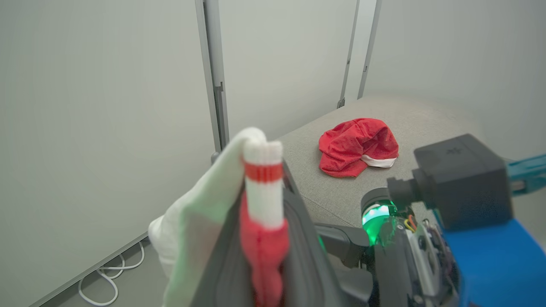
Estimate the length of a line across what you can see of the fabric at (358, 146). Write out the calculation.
Actual span ≈ 17.0 cm
Edge pixels: (321, 157), (393, 136)
Span in pixels = √((393 − 321)² + (157 − 136)²) = 75 px
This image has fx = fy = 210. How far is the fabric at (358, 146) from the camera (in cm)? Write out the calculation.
Distance = focal length × actual span ÷ span in pixels = 210 × 17.0 ÷ 75 = 47.6 cm
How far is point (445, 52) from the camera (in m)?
1.009
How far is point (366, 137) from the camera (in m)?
0.450
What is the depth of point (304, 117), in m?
1.213
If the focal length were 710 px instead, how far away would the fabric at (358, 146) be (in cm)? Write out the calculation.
Distance = focal length × actual span ÷ span in pixels = 710 × 17.0 ÷ 75 = 160.9 cm
